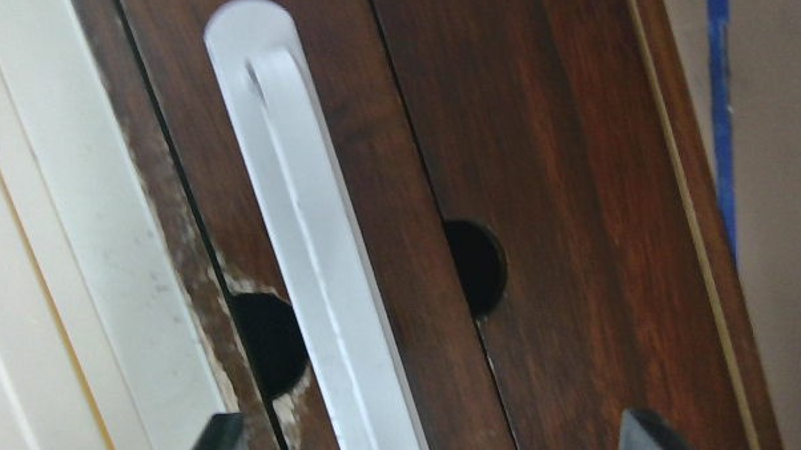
| shift to point the jaws at the handle | Left by 5.6 cm / up by 9.9 cm. |
| the handle distance to camera | 20.1 cm. |
